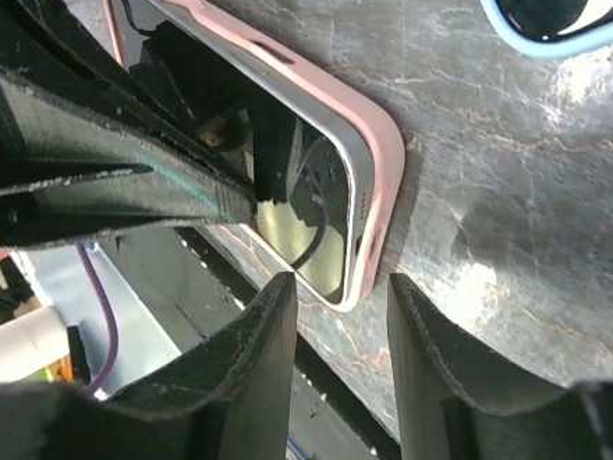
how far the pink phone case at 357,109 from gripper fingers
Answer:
about 4.7 cm
